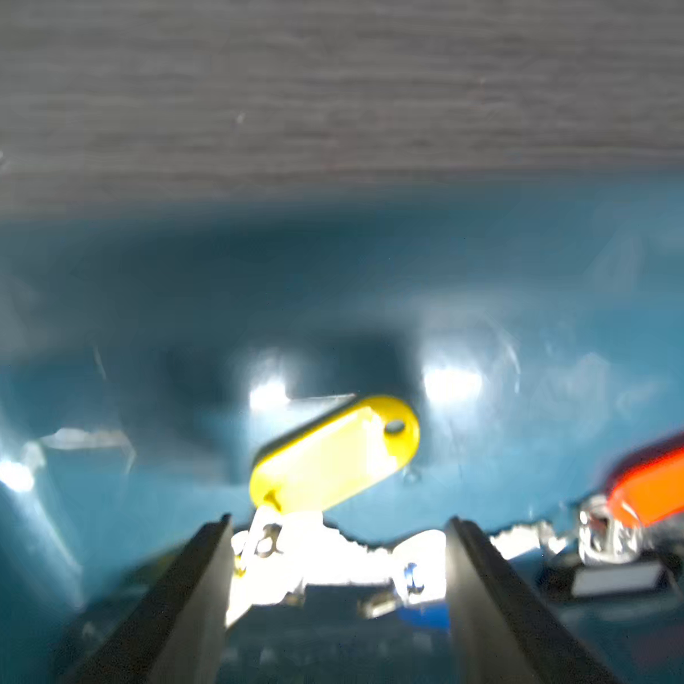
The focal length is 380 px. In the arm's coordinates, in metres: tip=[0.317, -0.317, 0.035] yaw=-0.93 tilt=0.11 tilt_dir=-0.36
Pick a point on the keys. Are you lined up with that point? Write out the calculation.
Keys: at (342, 556)
Spot straight below the gripper: (325, 503)
Gap right in the picture ≈ 0.006 m
Gap up in the picture ≈ -0.022 m
Picture right, in the arm's axes = (cos(yaw), sin(yaw)) = (cos(-0.93), sin(-0.93)) = (0.598, -0.802)
Picture up, in the arm's axes = (-sin(yaw), cos(yaw)) = (0.802, 0.598)
Move = gap right × picture right + gap up × picture up = 0.006 × (0.598, -0.802) + (-0.022) × (0.802, 0.598) = (-0.014, -0.018) m
New position = tip + move = (0.317, -0.317) + (-0.014, -0.018) = (0.303, -0.335) m
Length of the move = √((-0.014)² + (-0.018)²) = 0.023 m
Lined up (within 0.02 m)? 0.023 ≥ 0.02, so no
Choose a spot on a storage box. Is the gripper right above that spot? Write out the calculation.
Storage box: at (70, 308)
Spot straight below the gripper: (325, 503)
Gap right in the picture ≈ -0.056 m
Gap up in the picture ≈ 0.055 m
Picture right, in the arm's axes = (cos(yaw), sin(yaw)) = (cos(-0.93), sin(-0.93)) = (0.598, -0.802)
Picture up, in the arm's axes = (-sin(yaw), cos(yaw)) = (0.802, 0.598)
Move = gap right × picture right + gap up × picture up = -0.056 × (0.598, -0.802) + 0.055 × (0.802, 0.598) = (0.011, 0.078) m
New position = tip + move = (0.317, -0.317) + (0.011, 0.078) = (0.328, -0.239) m
Length of the move = √(0.011² + 0.078²) = 0.079 m
Lined up (within 0.02 m)? 0.079 ≥ 0.02, so no
